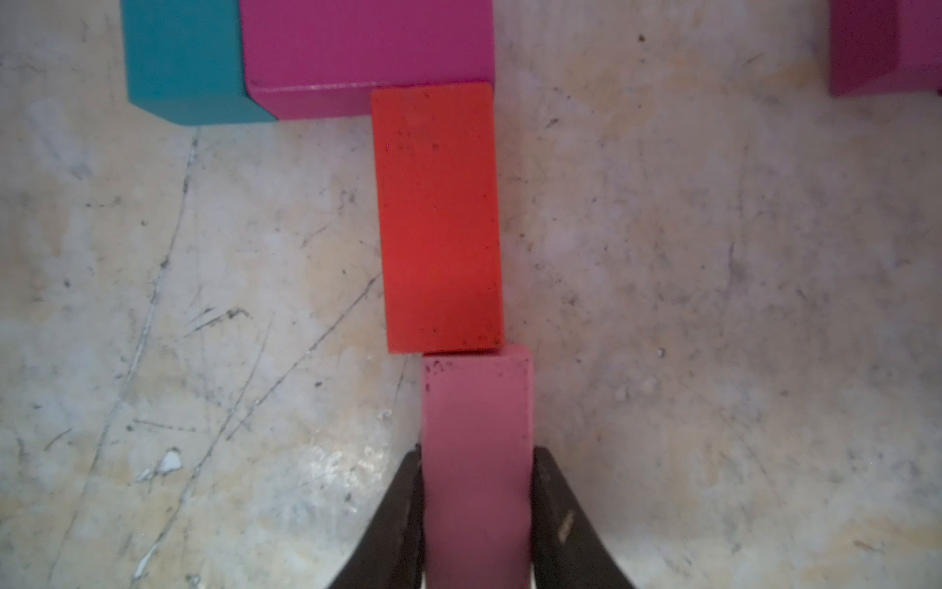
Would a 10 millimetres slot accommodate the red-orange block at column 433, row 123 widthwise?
no
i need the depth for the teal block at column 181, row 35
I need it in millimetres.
The teal block at column 181, row 35 sits about 79 millimetres away.
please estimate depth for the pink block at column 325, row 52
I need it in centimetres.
About 7.9 centimetres from the camera.
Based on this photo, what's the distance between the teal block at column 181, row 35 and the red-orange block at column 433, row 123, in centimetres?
Somewhere around 6.4 centimetres.
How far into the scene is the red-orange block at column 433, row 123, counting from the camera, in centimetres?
8.0 centimetres from the camera.
